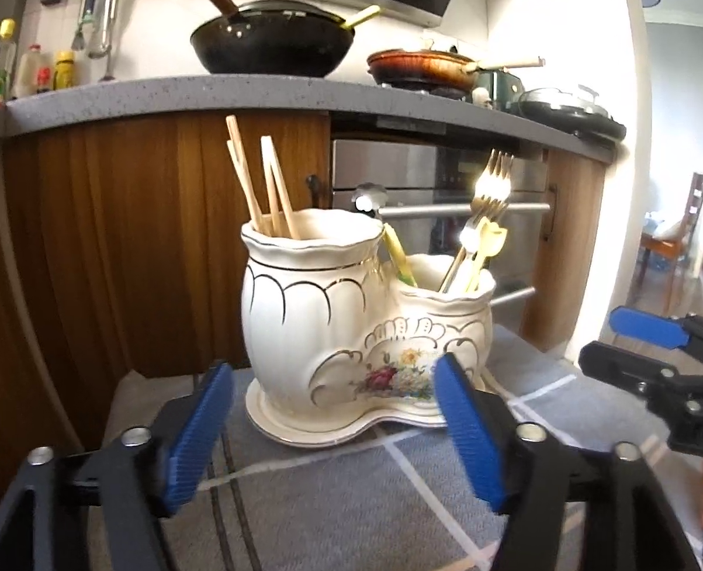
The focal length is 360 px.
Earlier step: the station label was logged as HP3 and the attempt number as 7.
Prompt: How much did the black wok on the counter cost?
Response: Can't tell from the photo

Prompt: Tell me the distance from the viewpoint to the spot at <164, 470>. Measure in cm. Round it. Number only.
Response: 6

Prompt: Which one is deeper in the image, the white ceramic two-pot utensil holder @ <335, 319> or the spot at <217, 224>?
Response: spot at <217, 224>

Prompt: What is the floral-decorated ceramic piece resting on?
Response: A gray checked cloth

Prompt: The spot at <520, 259> closer than 100 centimetres to the lens?
Response: yes

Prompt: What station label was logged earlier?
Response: HP3

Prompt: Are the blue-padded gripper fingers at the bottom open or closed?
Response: Open

